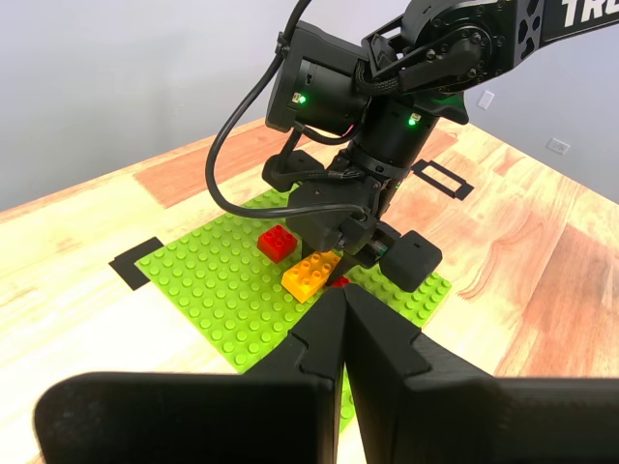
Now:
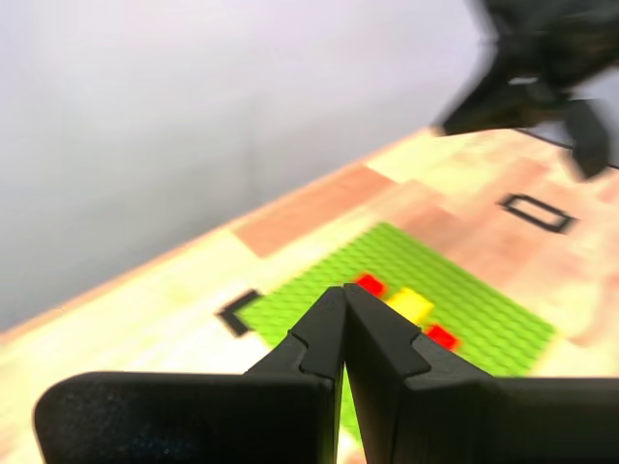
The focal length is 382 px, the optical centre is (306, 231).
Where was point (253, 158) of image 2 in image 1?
[163, 103]
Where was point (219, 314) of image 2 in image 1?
[114, 263]
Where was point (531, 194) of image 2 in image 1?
[438, 161]
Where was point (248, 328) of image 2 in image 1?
[146, 279]
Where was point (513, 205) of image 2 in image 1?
[422, 170]
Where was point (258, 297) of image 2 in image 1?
[158, 246]
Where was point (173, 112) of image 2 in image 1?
[64, 35]
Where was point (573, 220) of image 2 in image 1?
[469, 188]
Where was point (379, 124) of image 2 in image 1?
hidden
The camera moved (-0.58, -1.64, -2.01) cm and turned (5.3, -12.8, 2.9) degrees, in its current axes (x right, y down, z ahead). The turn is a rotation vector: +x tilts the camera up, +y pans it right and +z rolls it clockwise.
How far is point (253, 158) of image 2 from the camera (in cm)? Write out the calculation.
Same point in image 1: (163, 103)
Lens distortion: small
With the camera's turn undone = (163, 103) rotated by (-5.3, 12.8, -2.9) degrees = (252, 152)
Disparity in y = 152 - 158 = -6 px, too small to triangulate
Estimated depth: about 117.9 cm
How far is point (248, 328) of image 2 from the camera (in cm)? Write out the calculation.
Same point in image 1: (146, 279)
Lens distortion: small
With the camera's turn undone = (146, 279) rotated by (-5.3, 12.8, -2.9) degrees = (241, 317)
Disparity in y = 317 - 328 = -11 px
Pixels from centre = 317 - 231 = 86 px
Depth = (focal length * move down - pixels from centre * move ahead) / disparity = (382 * (-1.64) - 86 * (-2.01)) / (-11) = (-626.48 - (-172.86)) / (-11) = -453.62 / (-11) = 41.2 cm
